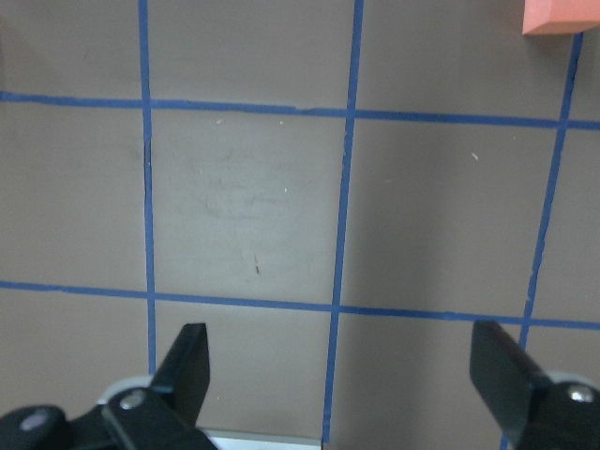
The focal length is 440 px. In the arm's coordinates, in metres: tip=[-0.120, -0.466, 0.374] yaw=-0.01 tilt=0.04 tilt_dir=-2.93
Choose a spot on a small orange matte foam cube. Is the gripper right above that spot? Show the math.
Small orange matte foam cube: pixel (547, 16)
Spot straight below the gripper: (335, 189)
Error right in the picture: about 0.205 m
Error up in the picture: about 0.173 m
Picture right, in the arm's axes = (cos(yaw), sin(yaw)) = (cos(-0.01), sin(-0.01)) = (1.000, -0.010)
Picture up, in the arm's axes = (-sin(yaw), cos(yaw)) = (0.010, 1.000)
Move = error right * picture right + error up * picture up = 0.205 * (1.000, -0.010) + 0.173 * (0.010, 1.000) = (0.207, 0.171) m
Goal = tip + move = (-0.120, -0.466) + (0.207, 0.171) = (0.087, -0.295) m
Distance to move = sqrt(0.207^2 + 0.171^2) = 0.268 m
Lined up (within 0.02 m)? 0.268 >= 0.02, so no
